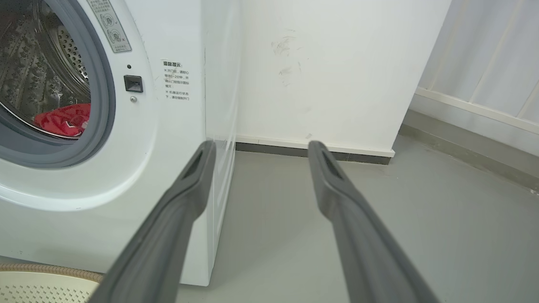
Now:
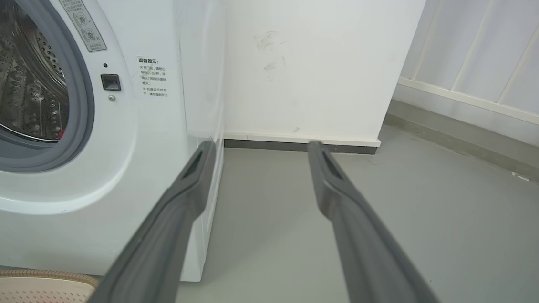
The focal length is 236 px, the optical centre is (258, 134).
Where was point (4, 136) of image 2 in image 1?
[24, 131]
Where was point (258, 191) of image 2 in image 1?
[268, 196]
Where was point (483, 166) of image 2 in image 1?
[501, 182]
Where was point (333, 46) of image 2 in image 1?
[350, 54]
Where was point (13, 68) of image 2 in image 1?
[34, 64]
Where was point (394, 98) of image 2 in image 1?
[410, 108]
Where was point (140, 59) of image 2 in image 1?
[165, 62]
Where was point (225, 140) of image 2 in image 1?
[236, 143]
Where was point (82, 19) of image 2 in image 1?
[109, 20]
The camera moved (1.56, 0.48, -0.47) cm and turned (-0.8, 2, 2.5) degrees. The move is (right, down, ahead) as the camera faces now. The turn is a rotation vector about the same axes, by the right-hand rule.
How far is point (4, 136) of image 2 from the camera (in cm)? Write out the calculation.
Match in image 1: (24, 131)
Lens distortion: too large to triangulate
Depth by eye ≈ 42.6 cm
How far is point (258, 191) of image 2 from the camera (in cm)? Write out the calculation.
Match in image 1: (268, 196)
Lens distortion: small
Without the rotation = (268, 196) rotated by (0.8, -2, -2.5) degrees = (262, 192)
Shift in x = 262 - 258 = 4 px, too small to triangulate
Depth by eye ≈ 83.2 cm
